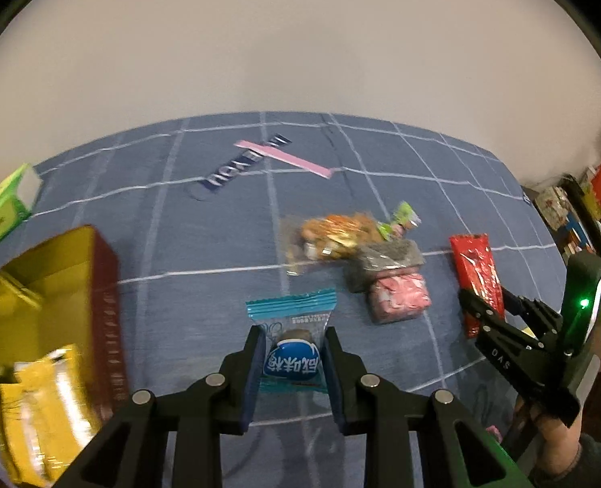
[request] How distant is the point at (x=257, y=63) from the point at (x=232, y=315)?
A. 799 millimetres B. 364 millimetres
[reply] B.
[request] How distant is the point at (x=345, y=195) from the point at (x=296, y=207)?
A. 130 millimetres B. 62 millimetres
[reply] B.
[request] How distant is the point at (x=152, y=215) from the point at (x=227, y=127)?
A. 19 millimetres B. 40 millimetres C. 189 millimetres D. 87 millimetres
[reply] C.
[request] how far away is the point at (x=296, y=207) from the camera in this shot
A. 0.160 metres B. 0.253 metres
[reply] B.
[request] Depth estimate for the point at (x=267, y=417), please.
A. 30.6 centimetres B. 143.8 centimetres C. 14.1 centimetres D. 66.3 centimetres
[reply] C.
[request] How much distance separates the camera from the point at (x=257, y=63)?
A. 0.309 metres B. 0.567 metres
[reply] A.
